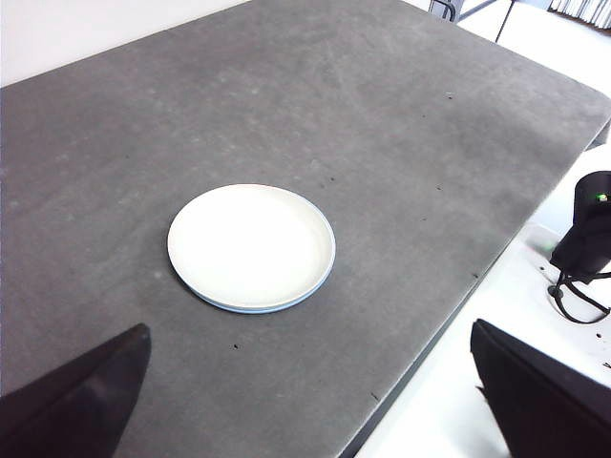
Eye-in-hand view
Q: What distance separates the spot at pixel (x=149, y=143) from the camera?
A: Around 0.680 m.
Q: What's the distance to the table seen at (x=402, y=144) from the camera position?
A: Around 0.735 m.
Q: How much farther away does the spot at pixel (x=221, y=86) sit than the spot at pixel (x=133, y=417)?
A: Around 0.369 m.
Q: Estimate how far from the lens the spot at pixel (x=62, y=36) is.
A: Around 0.764 m.
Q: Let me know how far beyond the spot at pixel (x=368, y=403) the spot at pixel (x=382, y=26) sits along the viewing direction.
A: Around 0.550 m.
